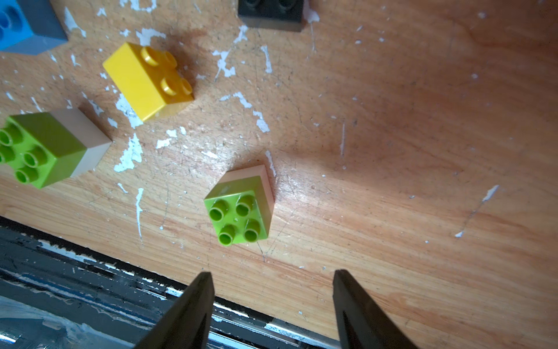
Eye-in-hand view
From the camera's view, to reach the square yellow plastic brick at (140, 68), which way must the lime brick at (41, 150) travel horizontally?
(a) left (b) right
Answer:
b
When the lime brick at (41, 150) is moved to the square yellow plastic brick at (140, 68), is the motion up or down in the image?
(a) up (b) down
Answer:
a
